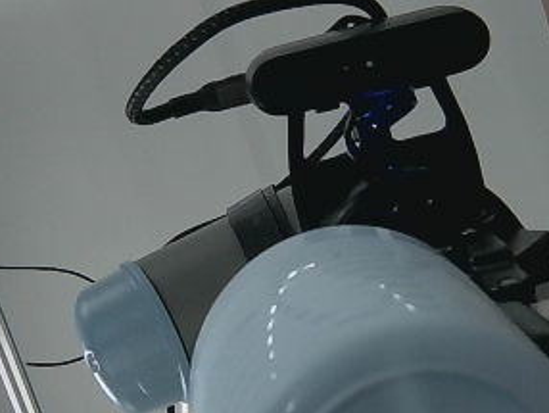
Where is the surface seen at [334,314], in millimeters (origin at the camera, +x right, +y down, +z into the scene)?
(10, 17, 140)

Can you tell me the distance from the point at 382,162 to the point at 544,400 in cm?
18.6

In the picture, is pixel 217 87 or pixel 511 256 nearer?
pixel 511 256

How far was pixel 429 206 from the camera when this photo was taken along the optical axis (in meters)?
0.300

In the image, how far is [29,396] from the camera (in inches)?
52.40

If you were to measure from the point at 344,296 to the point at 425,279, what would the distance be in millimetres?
16

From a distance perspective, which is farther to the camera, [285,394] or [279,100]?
[279,100]

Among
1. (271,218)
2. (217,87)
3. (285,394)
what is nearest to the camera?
(285,394)

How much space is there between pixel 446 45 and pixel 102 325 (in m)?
0.211

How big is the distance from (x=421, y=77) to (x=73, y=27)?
219.6 centimetres

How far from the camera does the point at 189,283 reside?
16.27 inches

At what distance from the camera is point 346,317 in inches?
5.34

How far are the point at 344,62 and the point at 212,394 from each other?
18.1 centimetres

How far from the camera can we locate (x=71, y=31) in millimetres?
2383

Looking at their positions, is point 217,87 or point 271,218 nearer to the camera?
point 217,87

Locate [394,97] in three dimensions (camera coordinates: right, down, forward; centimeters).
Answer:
(4.2, -3.9, 31.3)

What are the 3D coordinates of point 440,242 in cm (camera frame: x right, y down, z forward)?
(5.5, 1.2, 29.3)

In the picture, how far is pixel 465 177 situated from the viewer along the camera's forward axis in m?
0.304

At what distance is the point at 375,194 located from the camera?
0.989 ft

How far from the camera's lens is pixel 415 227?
0.297m

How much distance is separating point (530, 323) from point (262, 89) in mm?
151

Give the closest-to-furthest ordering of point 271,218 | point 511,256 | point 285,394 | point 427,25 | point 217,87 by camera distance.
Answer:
point 285,394 < point 511,256 < point 427,25 < point 217,87 < point 271,218

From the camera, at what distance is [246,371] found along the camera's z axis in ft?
0.469
